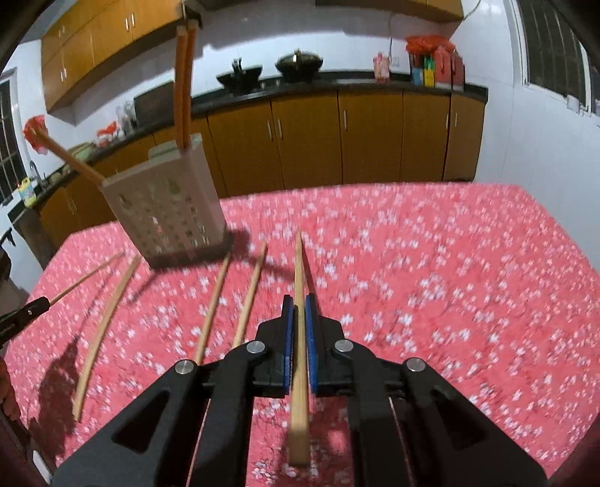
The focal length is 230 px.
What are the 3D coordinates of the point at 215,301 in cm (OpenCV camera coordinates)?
(-8.9, 6.1, 22.8)

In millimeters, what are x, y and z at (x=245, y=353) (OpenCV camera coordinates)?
(-19, 39, 74)

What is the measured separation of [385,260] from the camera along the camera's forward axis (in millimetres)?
250

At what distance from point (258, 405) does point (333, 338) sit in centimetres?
11.6

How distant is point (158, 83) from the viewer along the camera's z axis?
51.55 inches

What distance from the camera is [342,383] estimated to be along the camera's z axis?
6.5cm

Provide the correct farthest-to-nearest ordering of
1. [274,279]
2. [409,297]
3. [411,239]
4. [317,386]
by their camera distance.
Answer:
[411,239]
[274,279]
[409,297]
[317,386]

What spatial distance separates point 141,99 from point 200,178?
2.007m

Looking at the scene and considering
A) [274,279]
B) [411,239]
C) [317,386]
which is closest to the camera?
[317,386]

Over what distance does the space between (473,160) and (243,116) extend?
5.583 ft

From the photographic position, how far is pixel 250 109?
44.27 inches

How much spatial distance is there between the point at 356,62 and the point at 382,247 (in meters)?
1.835

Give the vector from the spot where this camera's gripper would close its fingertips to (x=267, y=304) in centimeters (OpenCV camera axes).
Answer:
(-3.2, 2.4, 9.3)

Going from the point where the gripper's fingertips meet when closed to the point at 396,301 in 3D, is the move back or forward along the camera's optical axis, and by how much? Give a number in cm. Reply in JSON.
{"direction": "forward", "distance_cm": 7.6}

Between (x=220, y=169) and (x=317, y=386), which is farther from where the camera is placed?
(x=220, y=169)

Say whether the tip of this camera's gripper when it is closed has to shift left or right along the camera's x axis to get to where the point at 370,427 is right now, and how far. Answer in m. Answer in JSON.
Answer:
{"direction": "right", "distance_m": 0.017}

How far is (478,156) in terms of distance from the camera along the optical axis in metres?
1.333

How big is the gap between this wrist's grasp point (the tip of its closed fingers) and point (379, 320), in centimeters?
10.1

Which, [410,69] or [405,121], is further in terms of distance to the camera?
[410,69]

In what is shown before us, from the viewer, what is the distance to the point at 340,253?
267 millimetres

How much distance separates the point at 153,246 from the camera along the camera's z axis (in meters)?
0.257

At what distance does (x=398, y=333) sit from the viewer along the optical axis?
179mm

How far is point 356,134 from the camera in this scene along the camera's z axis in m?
1.258

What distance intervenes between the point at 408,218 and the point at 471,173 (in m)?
1.761

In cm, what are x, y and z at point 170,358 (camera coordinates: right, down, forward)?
(-12.5, 11.1, 17.9)

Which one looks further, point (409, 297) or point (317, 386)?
point (409, 297)

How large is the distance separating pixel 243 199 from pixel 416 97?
1364mm
